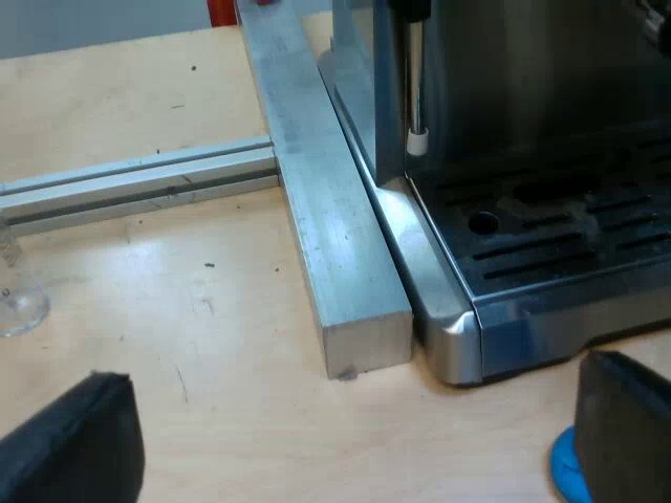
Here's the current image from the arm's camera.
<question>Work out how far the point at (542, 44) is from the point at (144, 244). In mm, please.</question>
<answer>299</answer>
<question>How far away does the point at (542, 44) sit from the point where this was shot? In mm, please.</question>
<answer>375</answer>
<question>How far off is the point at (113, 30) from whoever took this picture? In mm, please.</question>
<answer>809</answer>
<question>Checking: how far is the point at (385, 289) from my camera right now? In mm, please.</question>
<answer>356</answer>
